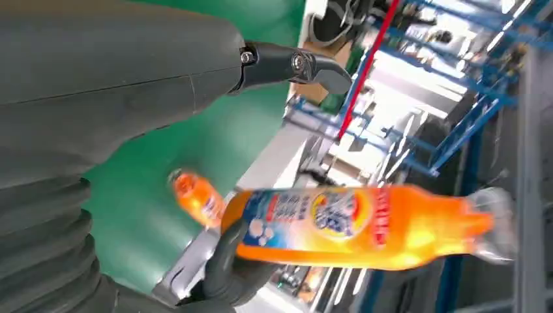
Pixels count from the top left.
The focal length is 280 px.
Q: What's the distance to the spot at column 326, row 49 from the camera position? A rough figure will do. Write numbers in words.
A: Nine hundred twenty-seven millimetres
